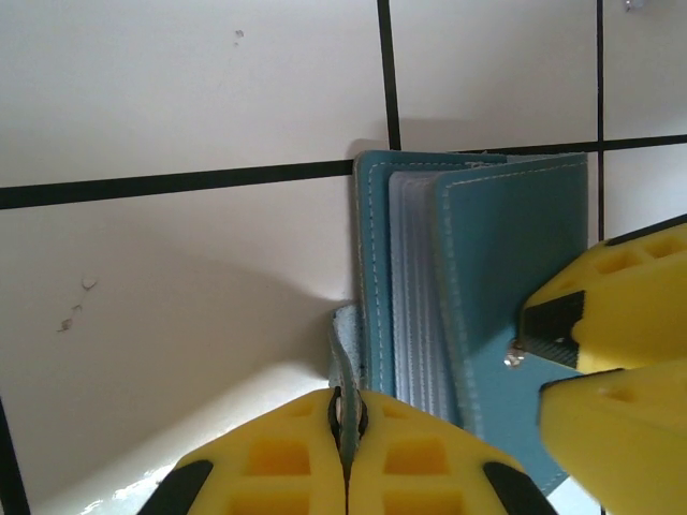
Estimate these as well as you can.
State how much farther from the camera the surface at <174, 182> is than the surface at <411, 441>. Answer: 2.2 cm
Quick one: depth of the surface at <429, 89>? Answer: 12.3 cm
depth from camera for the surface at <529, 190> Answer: 11.6 cm
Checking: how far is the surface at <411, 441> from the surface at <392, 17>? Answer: 10.6 cm
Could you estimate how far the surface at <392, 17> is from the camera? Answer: 11.4 cm
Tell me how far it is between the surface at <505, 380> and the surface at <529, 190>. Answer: 5.2 cm
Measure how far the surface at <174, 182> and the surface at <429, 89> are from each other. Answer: 7.7 cm
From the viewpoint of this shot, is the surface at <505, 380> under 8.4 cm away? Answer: No
